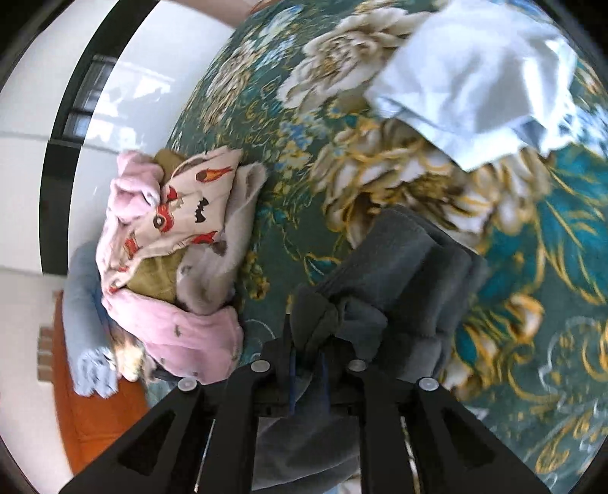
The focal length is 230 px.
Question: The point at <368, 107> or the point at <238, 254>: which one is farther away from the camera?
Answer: point at <238, 254>

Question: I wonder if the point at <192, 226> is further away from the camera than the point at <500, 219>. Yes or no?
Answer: Yes

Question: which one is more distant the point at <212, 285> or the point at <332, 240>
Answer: point at <212, 285>

